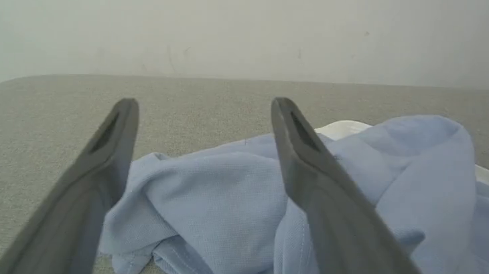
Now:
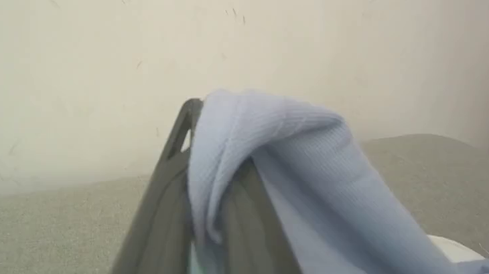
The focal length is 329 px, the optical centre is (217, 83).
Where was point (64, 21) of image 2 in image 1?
out of view
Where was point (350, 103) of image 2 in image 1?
out of view
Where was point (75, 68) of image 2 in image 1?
out of view
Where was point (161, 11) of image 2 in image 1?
out of view
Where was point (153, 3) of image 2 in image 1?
out of view
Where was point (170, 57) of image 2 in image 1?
out of view
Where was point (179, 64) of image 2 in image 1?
out of view
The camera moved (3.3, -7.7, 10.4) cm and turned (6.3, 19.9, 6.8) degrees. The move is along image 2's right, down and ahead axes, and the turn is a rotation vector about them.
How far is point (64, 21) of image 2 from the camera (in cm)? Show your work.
In image 1: out of view, so can't triangulate
Depth by eye ≈ 47.6 cm
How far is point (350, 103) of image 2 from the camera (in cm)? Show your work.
In image 1: out of view, so can't triangulate
Depth by eye ≈ 69.1 cm
